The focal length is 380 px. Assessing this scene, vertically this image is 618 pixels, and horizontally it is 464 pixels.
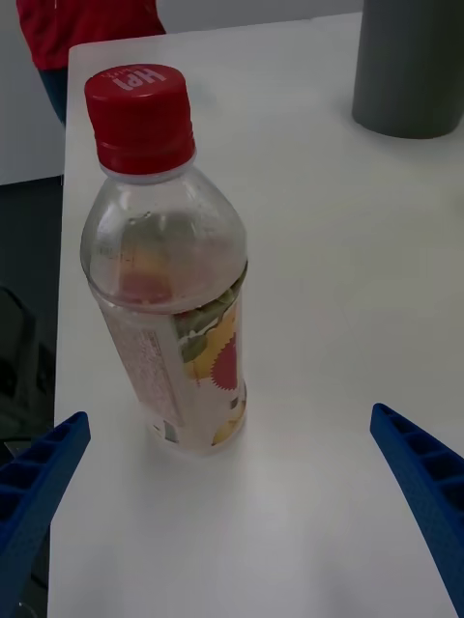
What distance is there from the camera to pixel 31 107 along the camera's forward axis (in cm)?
159.6

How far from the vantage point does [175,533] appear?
0.206 metres

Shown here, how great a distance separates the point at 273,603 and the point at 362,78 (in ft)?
1.975

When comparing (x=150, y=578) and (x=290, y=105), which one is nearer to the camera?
(x=150, y=578)

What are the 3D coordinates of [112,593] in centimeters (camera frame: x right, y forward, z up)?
(-5.8, 18.8, -14.2)

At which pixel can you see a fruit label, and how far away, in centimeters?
(210, 359), 16.6 centimeters

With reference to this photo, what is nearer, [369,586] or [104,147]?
[104,147]

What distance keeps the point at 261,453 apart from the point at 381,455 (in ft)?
0.246

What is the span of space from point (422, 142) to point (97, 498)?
1.883 feet

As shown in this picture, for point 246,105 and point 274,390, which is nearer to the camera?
point 274,390

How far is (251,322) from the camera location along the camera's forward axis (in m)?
0.309

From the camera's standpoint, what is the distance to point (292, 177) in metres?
0.462

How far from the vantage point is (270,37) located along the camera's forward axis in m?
0.870

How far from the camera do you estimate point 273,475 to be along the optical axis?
22.8 centimetres

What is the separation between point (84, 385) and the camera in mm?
267

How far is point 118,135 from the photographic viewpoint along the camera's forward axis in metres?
0.105

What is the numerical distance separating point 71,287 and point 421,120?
49.2cm

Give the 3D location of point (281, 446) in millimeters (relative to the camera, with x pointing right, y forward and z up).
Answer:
(34, 240, -85)
